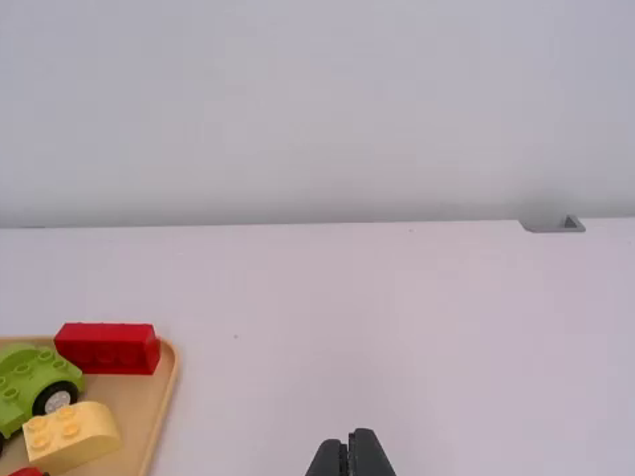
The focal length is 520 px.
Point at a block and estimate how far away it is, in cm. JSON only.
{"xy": [70, 436], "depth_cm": 29.7}
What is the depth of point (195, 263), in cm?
49.4
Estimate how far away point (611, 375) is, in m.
0.371
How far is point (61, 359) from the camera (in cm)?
34.5
